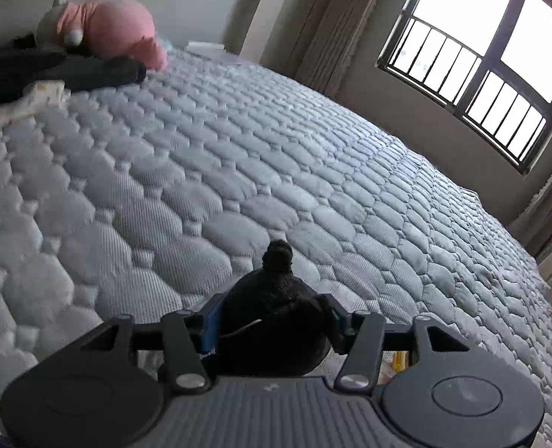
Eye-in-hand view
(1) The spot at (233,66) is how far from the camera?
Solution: 103.4 cm
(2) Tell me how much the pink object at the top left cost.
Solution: I can't tell its price from the photo.
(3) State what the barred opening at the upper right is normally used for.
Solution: Letting in daylight.
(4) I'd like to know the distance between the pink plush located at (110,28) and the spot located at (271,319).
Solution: 87.0 cm
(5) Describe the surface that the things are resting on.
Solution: They are on a grey, quilted, padded fabric surface.
